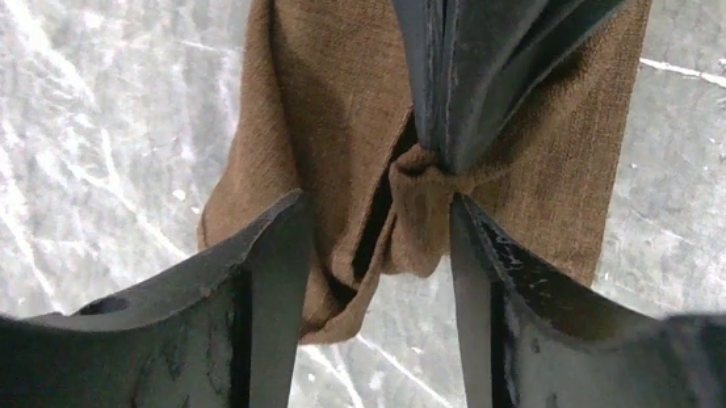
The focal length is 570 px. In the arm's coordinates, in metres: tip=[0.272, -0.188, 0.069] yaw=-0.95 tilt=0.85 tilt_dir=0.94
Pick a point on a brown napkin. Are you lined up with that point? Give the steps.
Brown napkin: pixel (320, 41)
Where the gripper would land, going straight down: (402, 190)
Offset right in the picture ~ -0.039 m
Offset up in the picture ~ 0.045 m
Picture right, in the arm's axes = (cos(yaw), sin(yaw)) = (cos(-0.95), sin(-0.95)) = (0.582, -0.813)
Picture up, in the arm's axes = (-sin(yaw), cos(yaw)) = (0.813, 0.582)
Move = offset right * picture right + offset up * picture up = -0.039 * (0.582, -0.813) + 0.045 * (0.813, 0.582) = (0.014, 0.058) m
Target = tip + move = (0.272, -0.188) + (0.014, 0.058) = (0.286, -0.130) m
Length of the move = sqrt(0.014**2 + 0.058**2) = 0.060 m
Lined up (within 0.02 m)? 0.060 >= 0.02, so no
